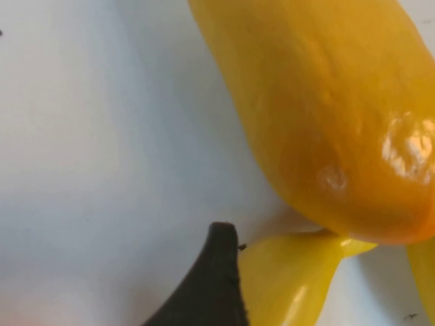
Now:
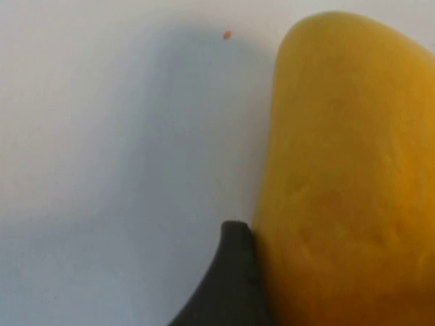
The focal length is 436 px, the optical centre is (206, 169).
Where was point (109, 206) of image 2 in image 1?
[133, 75]
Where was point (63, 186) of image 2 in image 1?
[98, 59]
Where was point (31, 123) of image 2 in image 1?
[69, 12]
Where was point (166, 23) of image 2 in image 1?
out of view
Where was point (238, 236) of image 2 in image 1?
on the gripper
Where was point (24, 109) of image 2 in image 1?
[64, 1]
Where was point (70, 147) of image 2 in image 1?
[100, 30]
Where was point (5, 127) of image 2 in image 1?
[51, 15]
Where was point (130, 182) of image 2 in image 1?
[148, 56]
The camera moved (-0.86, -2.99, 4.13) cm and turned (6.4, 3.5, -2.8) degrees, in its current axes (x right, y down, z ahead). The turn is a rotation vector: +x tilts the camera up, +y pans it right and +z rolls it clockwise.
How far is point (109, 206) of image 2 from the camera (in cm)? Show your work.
Match in image 1: (133, 75)
Lens distortion: small
Without the rotation = (133, 75) rotated by (-6.4, -3.5, 2.8) degrees = (110, 120)
Parallax in y = 120 - 206 = -86 px
Pixels from centre = 120 - 169 = -49 px
Depth = (focal length * move down - pixels from centre * move ahead) / parallax = (436 * (-2.99) - (-49) * 4.13) / (-86) = (-1303.64 - (-202.37)) / (-86) = -1101.27 / (-86) = 12.8 cm
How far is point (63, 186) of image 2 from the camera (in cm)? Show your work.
Match in image 1: (98, 59)
Lens distortion: small
Without the rotation = (98, 59) rotated by (-6.4, -3.5, 2.8) degrees = (76, 102)
Parallax in y = 102 - 186 = -84 px
Pixels from centre = 102 - 169 = -67 px
Depth = (focal length * move down - pixels from centre * move ahead) / parallax = (436 * (-2.99) - (-67) * 4.13) / (-84) = (-1303.64 - (-276.71)) / (-84) = -1026.93 / (-84) = 12.2 cm
